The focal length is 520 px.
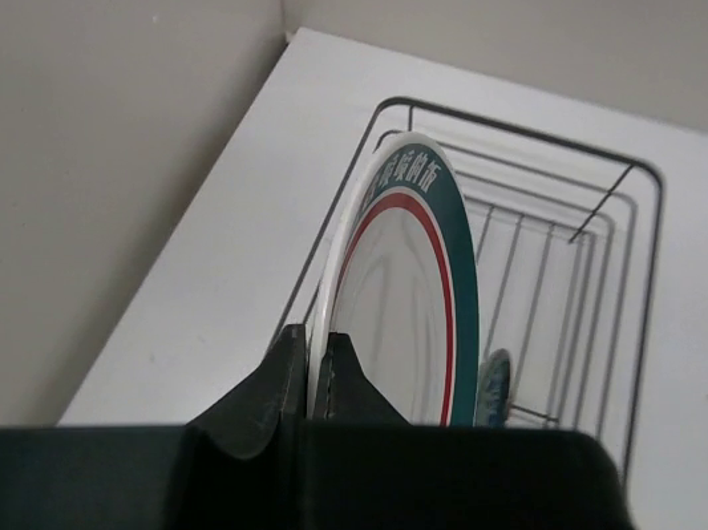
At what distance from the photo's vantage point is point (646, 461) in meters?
0.44

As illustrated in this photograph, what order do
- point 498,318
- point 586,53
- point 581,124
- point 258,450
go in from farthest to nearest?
point 581,124 > point 586,53 > point 498,318 > point 258,450

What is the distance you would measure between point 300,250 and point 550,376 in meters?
0.27

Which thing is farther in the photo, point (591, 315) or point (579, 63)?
point (579, 63)

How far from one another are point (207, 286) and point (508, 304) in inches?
11.50

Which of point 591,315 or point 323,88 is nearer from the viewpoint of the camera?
point 591,315

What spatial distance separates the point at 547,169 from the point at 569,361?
8.52 inches

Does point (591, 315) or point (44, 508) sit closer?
point (44, 508)

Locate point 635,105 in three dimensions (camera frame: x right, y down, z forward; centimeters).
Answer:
(31.7, -17.9, 59.7)

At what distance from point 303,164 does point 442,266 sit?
0.38m

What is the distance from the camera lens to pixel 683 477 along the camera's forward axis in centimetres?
43.3

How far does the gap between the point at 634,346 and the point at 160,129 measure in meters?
0.49

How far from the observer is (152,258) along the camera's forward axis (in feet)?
1.76

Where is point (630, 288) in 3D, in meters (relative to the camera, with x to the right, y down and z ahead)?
(0.268, 0.023, 0.511)

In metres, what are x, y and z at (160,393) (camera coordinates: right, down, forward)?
(-0.176, 0.117, 0.463)

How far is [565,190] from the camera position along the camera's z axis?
1.846 ft

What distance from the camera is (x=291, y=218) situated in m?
0.55

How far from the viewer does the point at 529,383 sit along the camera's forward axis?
46.9cm

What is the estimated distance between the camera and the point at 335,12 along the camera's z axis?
64.2cm

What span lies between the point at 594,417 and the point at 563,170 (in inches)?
10.43

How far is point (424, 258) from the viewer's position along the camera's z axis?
8.48 inches

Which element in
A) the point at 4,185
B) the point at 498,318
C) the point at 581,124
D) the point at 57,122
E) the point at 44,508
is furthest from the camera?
the point at 581,124

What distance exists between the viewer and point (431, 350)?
227 mm
